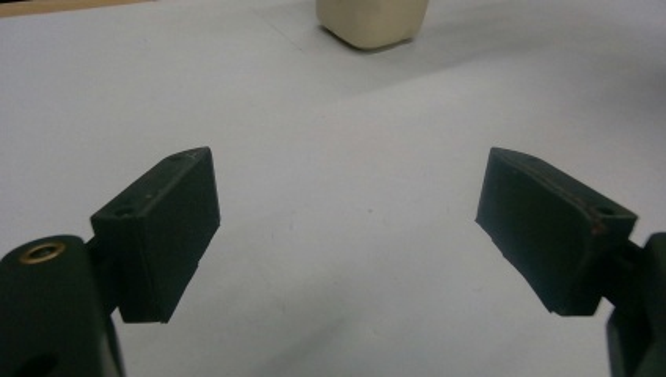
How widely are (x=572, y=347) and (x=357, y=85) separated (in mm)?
205

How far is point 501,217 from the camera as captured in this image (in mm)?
93

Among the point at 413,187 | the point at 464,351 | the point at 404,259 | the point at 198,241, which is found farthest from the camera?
the point at 413,187

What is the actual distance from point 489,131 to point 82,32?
0.34 m

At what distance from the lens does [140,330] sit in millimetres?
130

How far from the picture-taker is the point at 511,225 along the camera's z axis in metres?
0.09

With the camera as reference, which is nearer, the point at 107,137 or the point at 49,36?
the point at 107,137

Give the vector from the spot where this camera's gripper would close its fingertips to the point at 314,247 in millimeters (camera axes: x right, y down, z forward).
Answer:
(-13, 32, 54)

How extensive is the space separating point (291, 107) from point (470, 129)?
0.408ft

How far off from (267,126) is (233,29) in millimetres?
148

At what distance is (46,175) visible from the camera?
6.99 inches

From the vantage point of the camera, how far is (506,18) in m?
0.38

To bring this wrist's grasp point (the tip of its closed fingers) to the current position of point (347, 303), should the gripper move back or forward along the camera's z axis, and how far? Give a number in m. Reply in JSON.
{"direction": "forward", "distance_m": 0.036}

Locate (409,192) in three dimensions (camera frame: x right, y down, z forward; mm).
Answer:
(42, 2, 191)

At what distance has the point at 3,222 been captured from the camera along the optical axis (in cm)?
15.7

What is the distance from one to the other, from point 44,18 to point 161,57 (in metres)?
0.13

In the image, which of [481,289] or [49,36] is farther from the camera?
[49,36]

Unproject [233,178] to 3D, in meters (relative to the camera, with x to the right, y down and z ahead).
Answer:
(-0.055, -0.006, 0.187)

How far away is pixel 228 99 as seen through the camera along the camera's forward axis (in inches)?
9.26

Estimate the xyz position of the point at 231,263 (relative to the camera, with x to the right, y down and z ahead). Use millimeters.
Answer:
(-45, 33, 152)

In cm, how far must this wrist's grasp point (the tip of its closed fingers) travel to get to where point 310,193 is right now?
7.8

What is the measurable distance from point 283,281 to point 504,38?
33.7cm

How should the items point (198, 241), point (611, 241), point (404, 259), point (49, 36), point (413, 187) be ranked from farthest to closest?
1. point (49, 36)
2. point (413, 187)
3. point (404, 259)
4. point (198, 241)
5. point (611, 241)

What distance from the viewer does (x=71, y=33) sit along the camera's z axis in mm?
281

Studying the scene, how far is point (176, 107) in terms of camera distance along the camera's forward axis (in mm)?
225

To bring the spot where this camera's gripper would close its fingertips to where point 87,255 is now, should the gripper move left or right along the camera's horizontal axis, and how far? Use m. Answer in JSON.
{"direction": "left", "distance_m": 0.050}

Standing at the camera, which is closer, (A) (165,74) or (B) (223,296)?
(B) (223,296)
